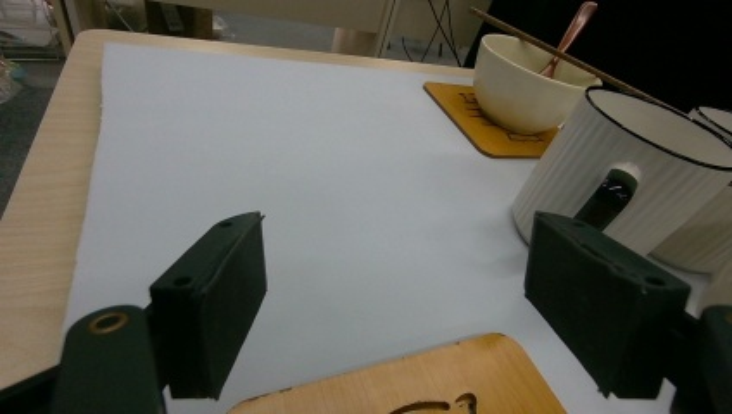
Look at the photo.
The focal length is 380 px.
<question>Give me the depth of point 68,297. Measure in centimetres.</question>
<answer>17.2 cm</answer>
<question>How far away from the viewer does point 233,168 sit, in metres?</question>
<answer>0.240 m</answer>
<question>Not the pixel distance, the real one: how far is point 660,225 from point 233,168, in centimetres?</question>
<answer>25.1 cm</answer>
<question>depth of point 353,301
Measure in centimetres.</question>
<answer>18.8 cm</answer>
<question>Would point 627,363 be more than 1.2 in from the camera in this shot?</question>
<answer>yes</answer>
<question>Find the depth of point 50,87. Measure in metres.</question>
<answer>1.331 m</answer>
